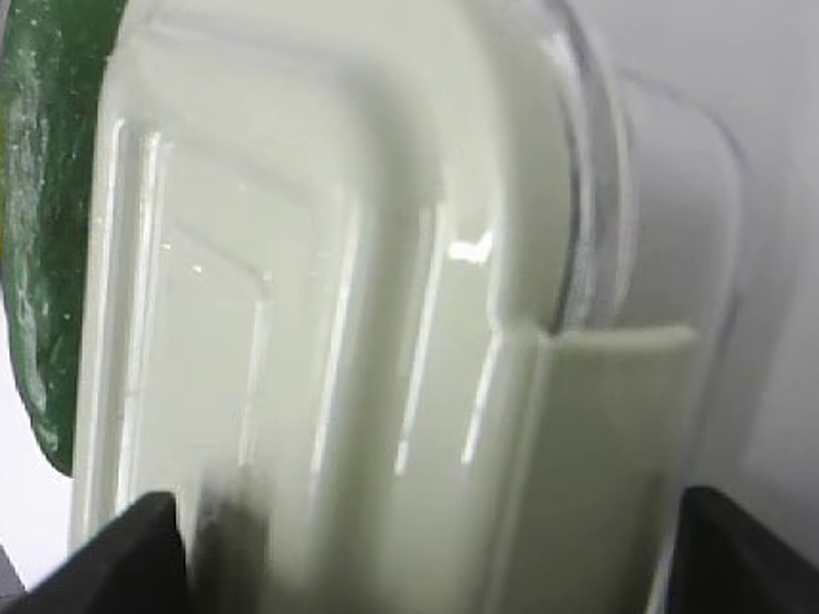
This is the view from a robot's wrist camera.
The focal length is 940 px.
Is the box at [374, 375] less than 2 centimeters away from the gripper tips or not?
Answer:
nope
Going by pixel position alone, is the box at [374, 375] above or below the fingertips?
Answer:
above
